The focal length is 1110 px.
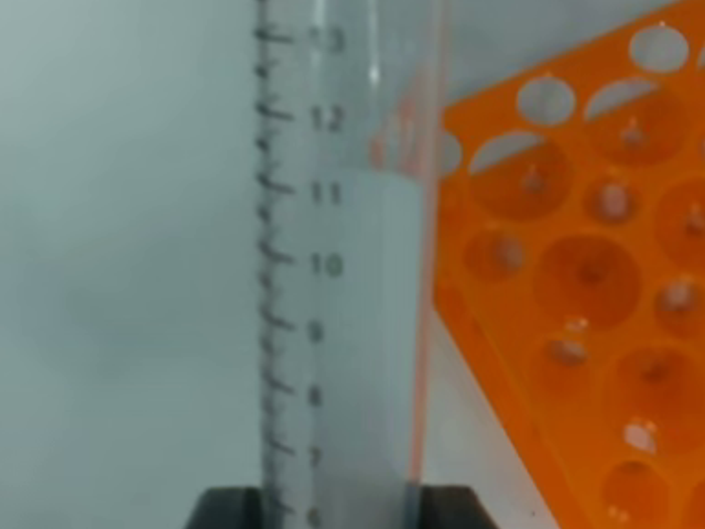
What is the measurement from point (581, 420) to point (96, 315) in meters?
0.145

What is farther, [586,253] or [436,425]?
[436,425]

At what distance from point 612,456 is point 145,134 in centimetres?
16.6

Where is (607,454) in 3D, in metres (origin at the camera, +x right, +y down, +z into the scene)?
(0.055, 0.041, 0.244)

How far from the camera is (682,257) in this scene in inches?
9.90

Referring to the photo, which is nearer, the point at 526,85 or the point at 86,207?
the point at 526,85

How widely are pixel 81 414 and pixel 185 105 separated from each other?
0.096 metres

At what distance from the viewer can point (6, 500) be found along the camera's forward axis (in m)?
0.311

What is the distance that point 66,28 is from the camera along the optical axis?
0.336m

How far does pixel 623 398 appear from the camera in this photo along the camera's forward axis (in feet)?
0.827

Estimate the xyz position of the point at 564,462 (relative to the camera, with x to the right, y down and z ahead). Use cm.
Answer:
(4.6, 4.3, 24.6)

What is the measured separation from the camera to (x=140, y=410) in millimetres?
316

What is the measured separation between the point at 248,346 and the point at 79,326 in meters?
0.049

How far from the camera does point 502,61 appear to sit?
0.332 m

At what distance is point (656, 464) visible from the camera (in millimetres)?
244

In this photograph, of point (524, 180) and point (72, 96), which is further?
point (72, 96)

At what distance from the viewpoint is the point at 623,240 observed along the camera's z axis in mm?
251

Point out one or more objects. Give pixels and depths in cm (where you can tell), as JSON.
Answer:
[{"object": "rack", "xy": [667, 390], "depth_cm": 25.0}, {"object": "tube", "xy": [345, 264]}]
